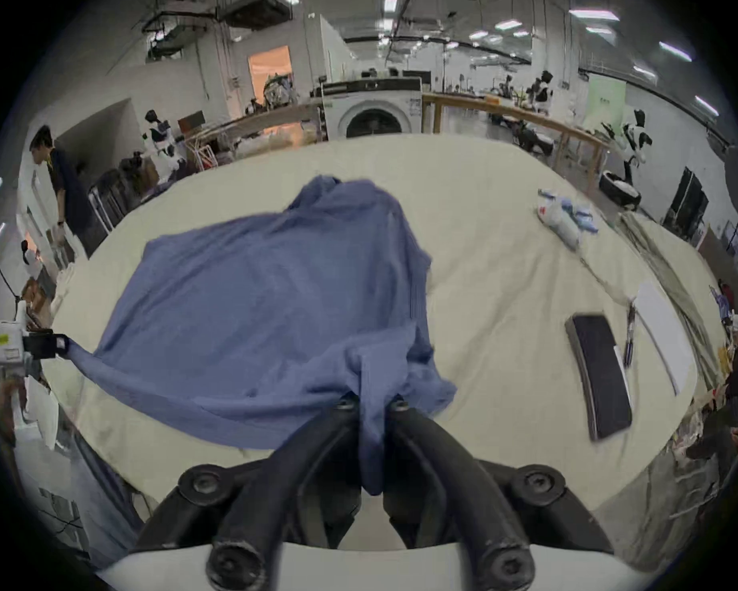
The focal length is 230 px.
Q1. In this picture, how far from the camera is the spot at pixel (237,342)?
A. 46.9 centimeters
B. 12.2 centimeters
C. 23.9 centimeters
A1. C

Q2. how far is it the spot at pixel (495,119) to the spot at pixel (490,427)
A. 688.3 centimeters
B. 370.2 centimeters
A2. A

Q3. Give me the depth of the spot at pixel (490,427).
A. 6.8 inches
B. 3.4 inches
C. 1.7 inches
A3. A

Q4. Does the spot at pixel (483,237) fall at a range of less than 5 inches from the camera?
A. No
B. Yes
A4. A

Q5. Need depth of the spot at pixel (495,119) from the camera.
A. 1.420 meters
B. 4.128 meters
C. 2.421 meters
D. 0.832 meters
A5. B

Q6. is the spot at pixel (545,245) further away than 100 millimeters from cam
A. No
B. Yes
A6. B

